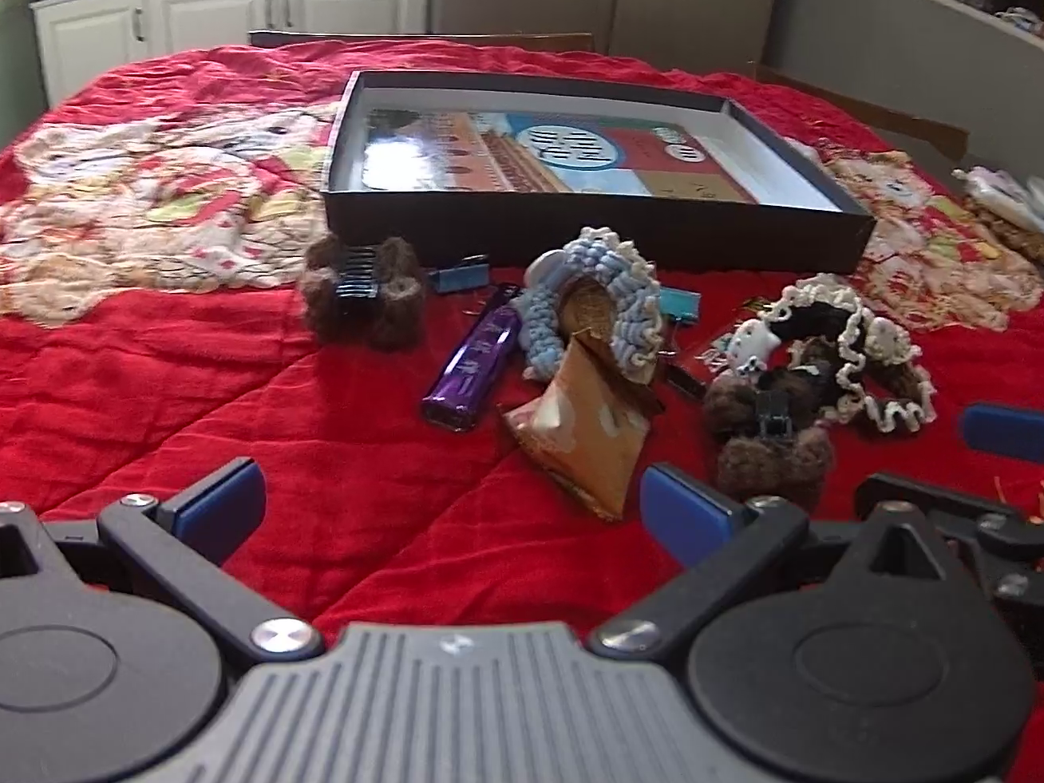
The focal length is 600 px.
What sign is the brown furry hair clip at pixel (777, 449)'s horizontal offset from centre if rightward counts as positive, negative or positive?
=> positive
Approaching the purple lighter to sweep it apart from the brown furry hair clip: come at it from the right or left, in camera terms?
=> right
